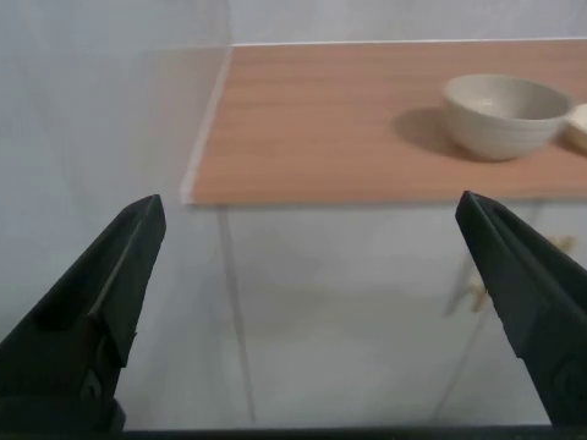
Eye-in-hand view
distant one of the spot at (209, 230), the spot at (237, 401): the spot at (237, 401)
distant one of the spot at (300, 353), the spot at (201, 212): the spot at (300, 353)
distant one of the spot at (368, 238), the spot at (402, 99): the spot at (402, 99)
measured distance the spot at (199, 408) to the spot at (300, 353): 20.2 cm
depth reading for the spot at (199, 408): 53.2 cm
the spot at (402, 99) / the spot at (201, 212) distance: 40.1 cm
